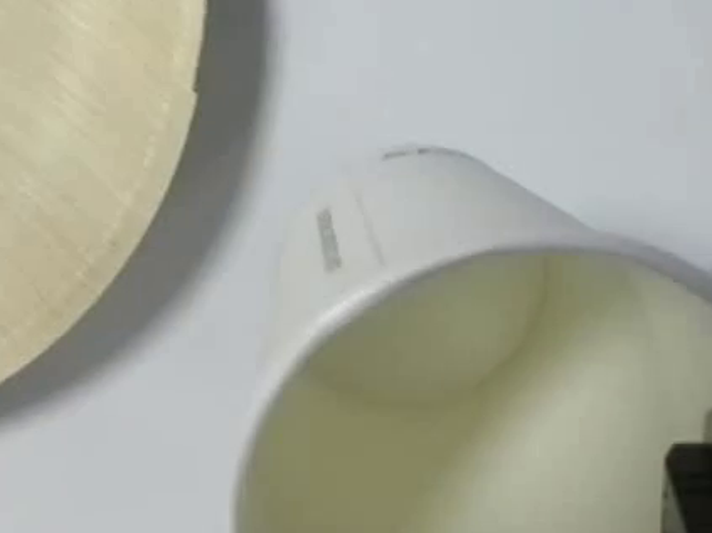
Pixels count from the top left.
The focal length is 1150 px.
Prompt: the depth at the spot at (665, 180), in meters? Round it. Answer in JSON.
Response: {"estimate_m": 0.38}

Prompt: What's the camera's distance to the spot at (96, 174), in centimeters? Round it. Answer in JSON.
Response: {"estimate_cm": 33}

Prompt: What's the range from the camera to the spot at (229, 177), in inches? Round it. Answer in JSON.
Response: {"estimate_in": 14}

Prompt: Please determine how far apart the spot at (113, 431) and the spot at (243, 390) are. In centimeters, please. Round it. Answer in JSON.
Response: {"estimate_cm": 4}

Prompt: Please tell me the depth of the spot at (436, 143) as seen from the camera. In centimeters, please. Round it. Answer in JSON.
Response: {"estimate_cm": 36}

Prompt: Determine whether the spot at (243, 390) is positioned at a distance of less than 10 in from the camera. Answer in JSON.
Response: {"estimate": false}

